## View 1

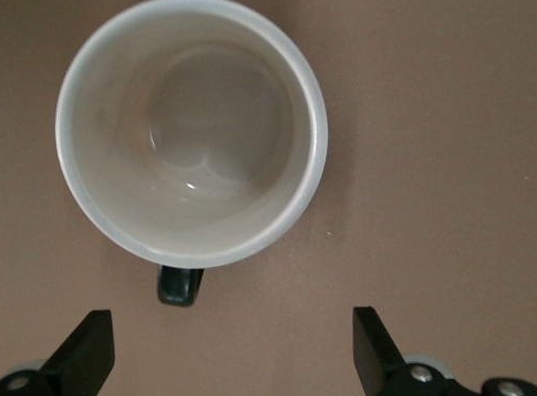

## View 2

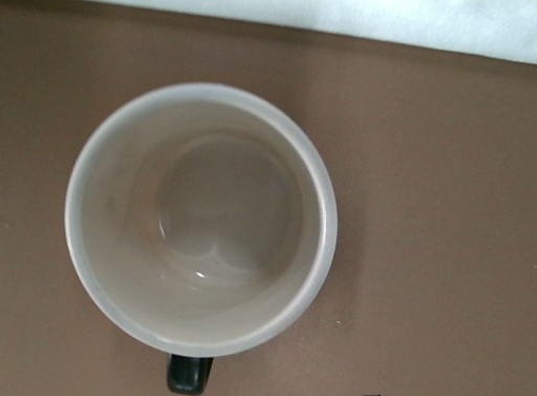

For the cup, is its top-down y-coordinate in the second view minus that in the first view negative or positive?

positive

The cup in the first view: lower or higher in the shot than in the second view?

higher

